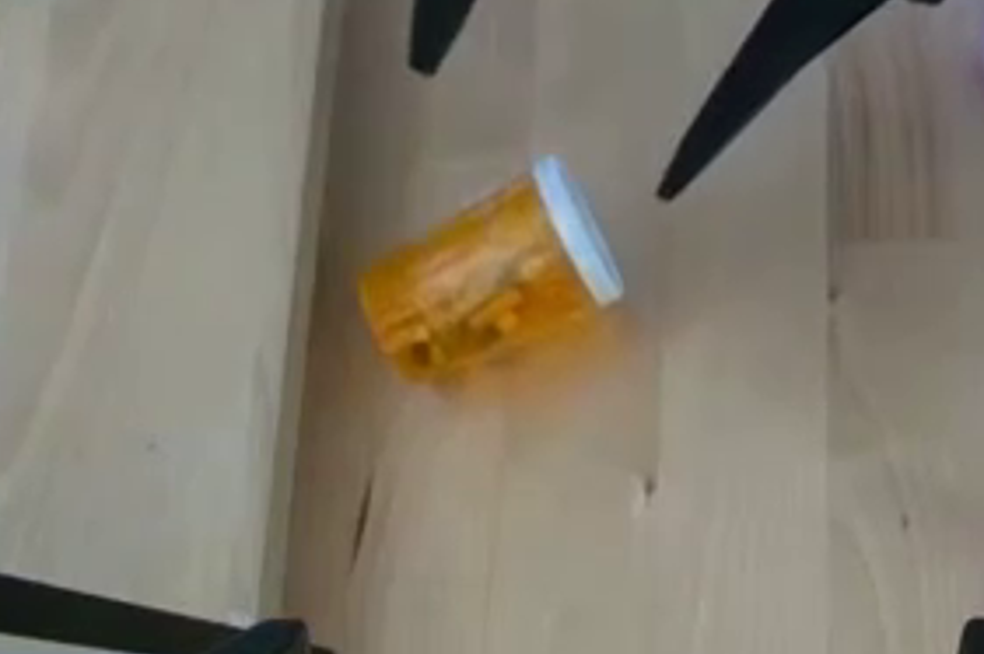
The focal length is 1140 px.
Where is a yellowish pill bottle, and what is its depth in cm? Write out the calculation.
Pixel: (484, 288)
Edges: (387, 351), (595, 222)
Size in the image = sqrt((595 - 387)^2 + (351 - 222)^2) = 245 px
True size: about 6.9 cm
Depth = focal length * true size / size in the image = 1140 * 6.9 / 245 = 32.1 cm
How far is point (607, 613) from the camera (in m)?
0.317
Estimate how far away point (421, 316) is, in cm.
32.0
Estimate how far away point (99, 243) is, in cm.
34.8
